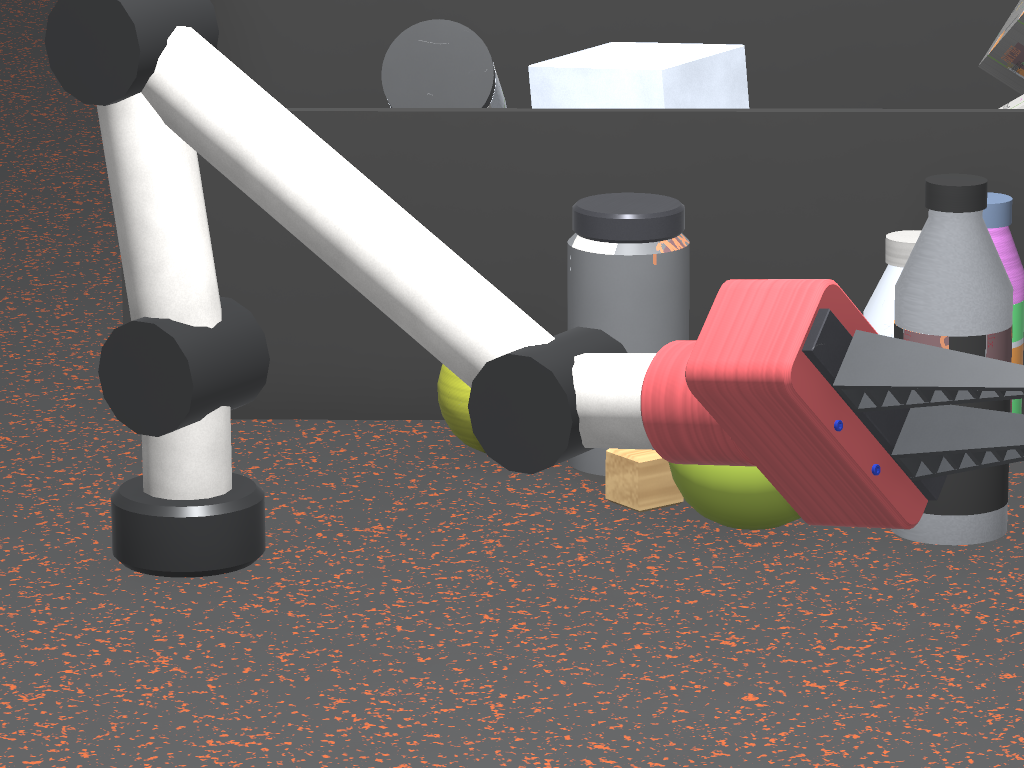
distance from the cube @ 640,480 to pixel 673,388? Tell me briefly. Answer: Roughly 24 centimetres.
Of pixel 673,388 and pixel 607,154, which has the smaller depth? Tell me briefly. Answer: Pixel 673,388, by the look of it.
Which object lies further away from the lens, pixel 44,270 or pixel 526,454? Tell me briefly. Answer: Pixel 44,270.
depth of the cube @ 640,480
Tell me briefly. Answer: Approximately 208 centimetres.
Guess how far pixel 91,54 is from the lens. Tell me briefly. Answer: Roughly 194 centimetres.
